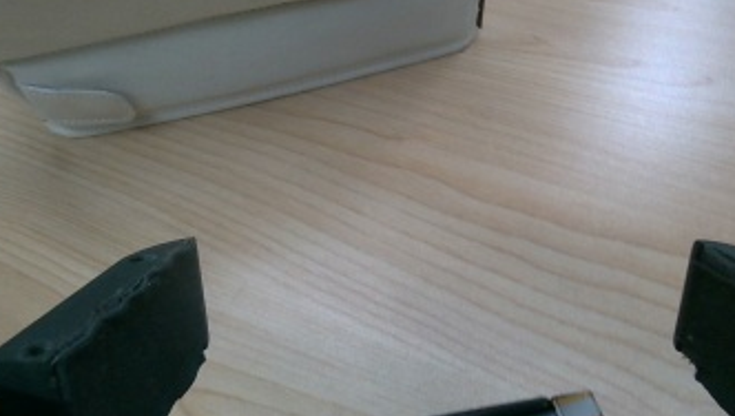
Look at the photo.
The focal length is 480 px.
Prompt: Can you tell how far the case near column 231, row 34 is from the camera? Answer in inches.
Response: about 7.6 inches

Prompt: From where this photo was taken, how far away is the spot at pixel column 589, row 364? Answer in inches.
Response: about 5.7 inches

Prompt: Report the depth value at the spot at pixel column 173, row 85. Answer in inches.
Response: about 8.2 inches

